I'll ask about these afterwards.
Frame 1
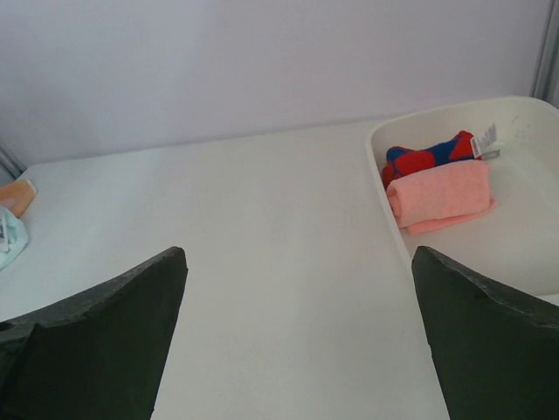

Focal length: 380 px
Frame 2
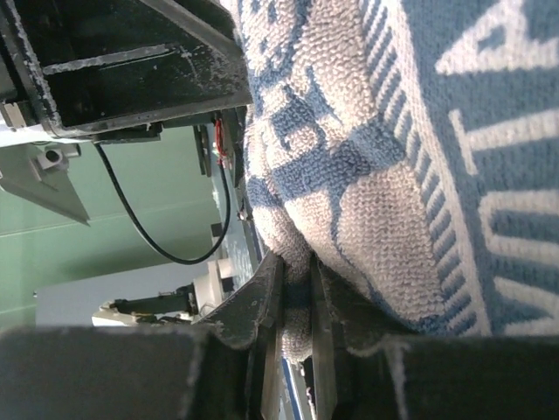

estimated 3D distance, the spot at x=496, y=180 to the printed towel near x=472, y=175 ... 0.5 centimeters
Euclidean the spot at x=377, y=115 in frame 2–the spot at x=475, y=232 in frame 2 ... 3.2 centimeters
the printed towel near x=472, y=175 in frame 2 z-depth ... 6.5 centimeters
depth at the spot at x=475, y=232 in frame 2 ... 6.9 centimeters
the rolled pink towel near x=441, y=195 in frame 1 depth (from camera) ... 47.3 centimeters
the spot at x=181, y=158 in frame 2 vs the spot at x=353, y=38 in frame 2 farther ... The spot at x=181, y=158 in frame 2
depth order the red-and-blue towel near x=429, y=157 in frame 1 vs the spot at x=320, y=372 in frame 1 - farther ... The red-and-blue towel near x=429, y=157 in frame 1
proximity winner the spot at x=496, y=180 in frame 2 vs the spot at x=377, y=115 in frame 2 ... The spot at x=496, y=180 in frame 2
